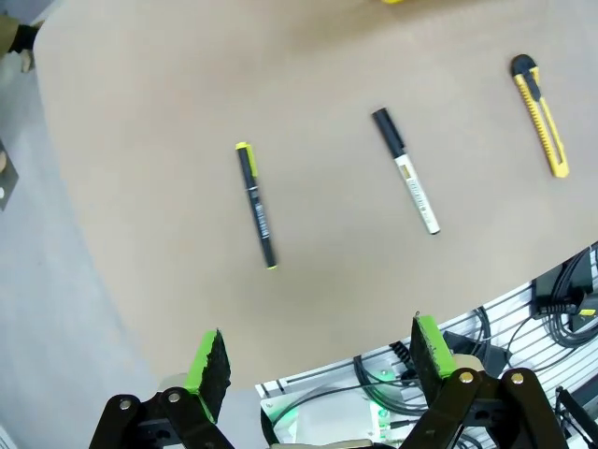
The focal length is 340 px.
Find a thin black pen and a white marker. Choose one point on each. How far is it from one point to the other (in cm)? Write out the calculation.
Thin black pen: at (257, 205), depth ~ 34.1 cm
White marker: at (405, 171), depth ~ 32.6 cm
Offset in the image plane ~ 15.3 cm
Depth offset = 34.1 - 32.6 = 1.5 cm
Straight-line distance = sqrt(offset in the image plane**2 + depth offset**2) = sqrt(15.3**2 + 1.5**2) = 15.4 cm
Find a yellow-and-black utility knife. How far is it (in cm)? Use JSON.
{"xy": [540, 115], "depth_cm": 29.1}
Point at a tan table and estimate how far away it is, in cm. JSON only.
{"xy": [168, 85], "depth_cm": 33.7}
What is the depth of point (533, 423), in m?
0.064
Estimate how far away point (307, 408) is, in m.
0.508
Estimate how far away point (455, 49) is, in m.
0.297
